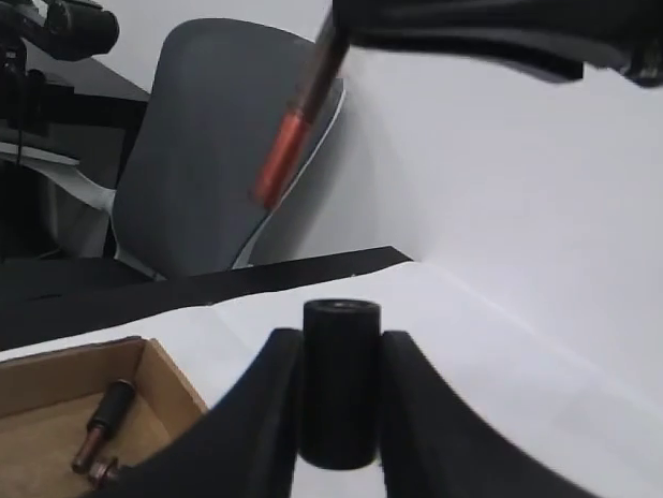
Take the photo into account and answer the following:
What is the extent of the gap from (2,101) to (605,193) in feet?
3.433

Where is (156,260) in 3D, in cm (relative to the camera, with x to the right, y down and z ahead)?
(-35.5, 2.2, 108.0)

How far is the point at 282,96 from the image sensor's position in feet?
2.871

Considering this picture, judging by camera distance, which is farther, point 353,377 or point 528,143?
point 528,143

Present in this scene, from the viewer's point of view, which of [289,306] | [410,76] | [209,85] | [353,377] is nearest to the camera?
[353,377]

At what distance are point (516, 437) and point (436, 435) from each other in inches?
18.26

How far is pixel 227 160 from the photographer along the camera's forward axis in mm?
917

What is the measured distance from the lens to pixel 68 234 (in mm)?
1729

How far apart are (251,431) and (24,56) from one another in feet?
3.870

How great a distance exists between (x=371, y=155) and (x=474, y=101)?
0.644 feet

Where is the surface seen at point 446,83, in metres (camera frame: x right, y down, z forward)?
(0.166, -0.239, 0.755)

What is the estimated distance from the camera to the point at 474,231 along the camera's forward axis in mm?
754

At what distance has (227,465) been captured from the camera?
68mm

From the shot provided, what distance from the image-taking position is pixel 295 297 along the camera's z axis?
0.604 meters

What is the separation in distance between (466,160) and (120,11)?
3.612 feet

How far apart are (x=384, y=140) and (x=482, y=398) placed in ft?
1.490

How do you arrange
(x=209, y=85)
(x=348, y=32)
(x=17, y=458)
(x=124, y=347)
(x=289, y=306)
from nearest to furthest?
(x=348, y=32)
(x=17, y=458)
(x=124, y=347)
(x=289, y=306)
(x=209, y=85)

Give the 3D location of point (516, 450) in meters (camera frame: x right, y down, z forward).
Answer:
(0.025, 0.027, 0.074)

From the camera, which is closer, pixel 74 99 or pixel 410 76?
pixel 410 76

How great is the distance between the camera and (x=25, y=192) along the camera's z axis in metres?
1.912

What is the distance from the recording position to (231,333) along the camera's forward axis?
20.01 inches

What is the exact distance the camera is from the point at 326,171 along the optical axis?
93.9 centimetres
